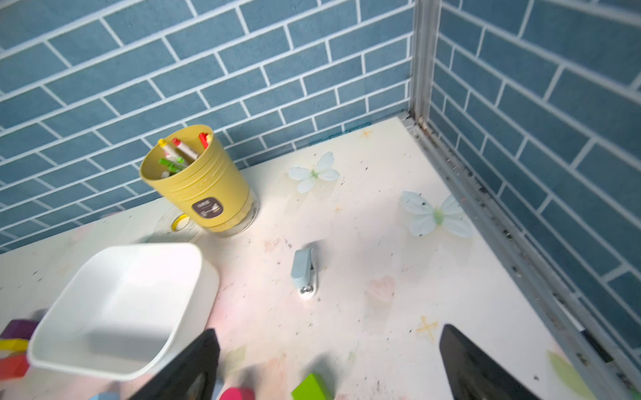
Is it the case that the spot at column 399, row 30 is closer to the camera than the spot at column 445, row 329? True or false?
false
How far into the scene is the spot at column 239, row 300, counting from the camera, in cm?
35.4 cm
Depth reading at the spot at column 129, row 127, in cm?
45.3 cm
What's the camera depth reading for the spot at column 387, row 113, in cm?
54.6 cm
